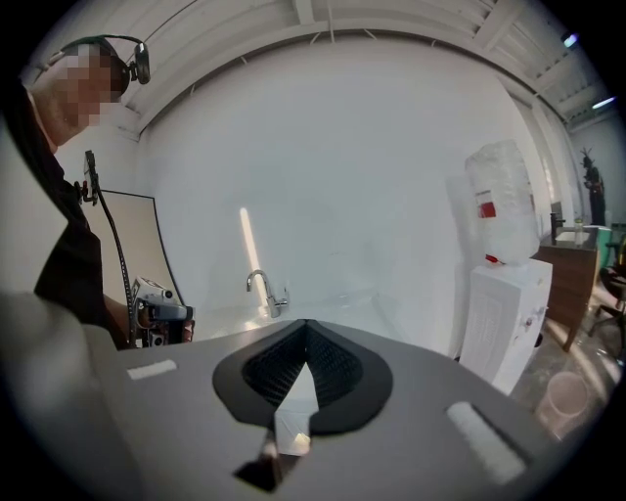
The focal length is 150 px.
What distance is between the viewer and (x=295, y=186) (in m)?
0.717

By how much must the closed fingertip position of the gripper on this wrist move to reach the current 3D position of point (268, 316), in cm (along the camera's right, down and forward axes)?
(-21.0, 31.5, 64.7)

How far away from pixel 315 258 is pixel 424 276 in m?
0.583

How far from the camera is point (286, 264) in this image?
29.73 inches

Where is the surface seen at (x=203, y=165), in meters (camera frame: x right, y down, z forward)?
(-0.699, -0.560, 0.794)

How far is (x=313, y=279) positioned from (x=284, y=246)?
226mm

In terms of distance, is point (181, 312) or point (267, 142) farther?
point (267, 142)

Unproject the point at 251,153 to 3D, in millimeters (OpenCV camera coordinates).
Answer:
(-326, -556, 738)

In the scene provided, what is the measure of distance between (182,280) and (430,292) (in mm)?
1599

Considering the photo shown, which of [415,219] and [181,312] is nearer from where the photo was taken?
[181,312]

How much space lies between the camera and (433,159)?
587 millimetres

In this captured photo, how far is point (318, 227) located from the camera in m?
0.716

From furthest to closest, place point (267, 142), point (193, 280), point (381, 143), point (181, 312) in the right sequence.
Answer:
point (193, 280) > point (267, 142) > point (381, 143) > point (181, 312)

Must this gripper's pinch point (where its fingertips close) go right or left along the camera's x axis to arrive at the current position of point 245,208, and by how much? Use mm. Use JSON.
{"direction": "left", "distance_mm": 343}

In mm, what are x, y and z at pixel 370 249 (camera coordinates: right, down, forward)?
(301, -1, 688)

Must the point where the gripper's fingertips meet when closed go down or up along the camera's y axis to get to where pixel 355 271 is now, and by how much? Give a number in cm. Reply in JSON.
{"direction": "down", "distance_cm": 5.7}

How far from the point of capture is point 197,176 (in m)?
0.807

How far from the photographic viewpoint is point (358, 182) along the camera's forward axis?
668mm

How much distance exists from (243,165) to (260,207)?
29.1 cm

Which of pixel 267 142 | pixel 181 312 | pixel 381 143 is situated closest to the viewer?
pixel 181 312

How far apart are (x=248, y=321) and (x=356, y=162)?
1012mm

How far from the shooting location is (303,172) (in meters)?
0.705

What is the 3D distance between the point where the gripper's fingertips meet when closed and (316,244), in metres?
0.624

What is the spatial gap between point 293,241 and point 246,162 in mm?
536

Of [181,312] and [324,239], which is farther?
[324,239]

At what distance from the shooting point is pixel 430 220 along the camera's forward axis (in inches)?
24.56

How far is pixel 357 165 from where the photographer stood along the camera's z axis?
0.661 meters
